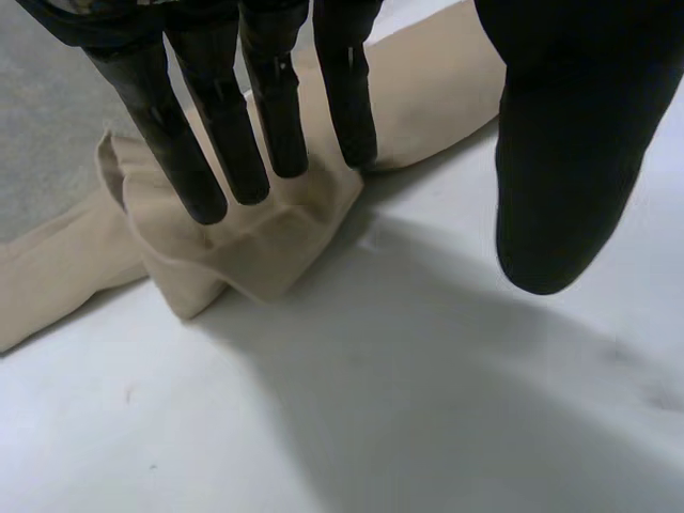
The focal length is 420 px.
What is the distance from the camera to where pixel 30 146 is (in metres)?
0.551

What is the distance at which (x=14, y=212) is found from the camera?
560 mm

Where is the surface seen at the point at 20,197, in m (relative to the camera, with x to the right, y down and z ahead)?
(-0.434, -0.085, 0.560)

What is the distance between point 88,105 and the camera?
0.574m

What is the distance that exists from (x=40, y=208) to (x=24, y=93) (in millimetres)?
149

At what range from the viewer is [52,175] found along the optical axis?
573 millimetres

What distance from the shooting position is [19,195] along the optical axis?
55.8 cm

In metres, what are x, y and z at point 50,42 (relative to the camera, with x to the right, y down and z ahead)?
(-0.376, -0.280, 0.535)

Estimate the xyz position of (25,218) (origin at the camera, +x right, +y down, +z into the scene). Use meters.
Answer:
(-0.435, -0.057, 0.568)

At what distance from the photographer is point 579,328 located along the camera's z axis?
20.0 centimetres

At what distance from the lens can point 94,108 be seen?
57.9 cm

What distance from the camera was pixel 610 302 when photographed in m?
0.204

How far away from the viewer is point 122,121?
60.1 cm
